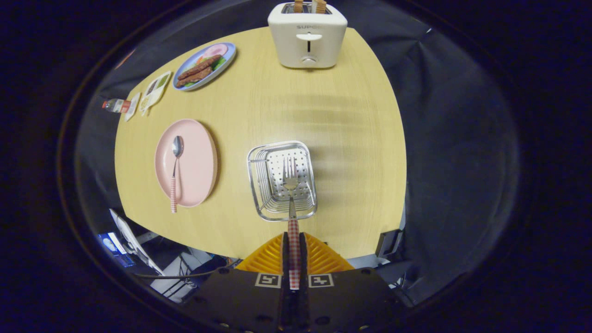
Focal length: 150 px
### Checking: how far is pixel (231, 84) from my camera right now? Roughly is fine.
26cm.

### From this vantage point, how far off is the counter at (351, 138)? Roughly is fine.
27cm.

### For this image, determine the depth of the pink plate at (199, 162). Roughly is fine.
27cm.

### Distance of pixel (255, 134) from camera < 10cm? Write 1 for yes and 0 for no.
0

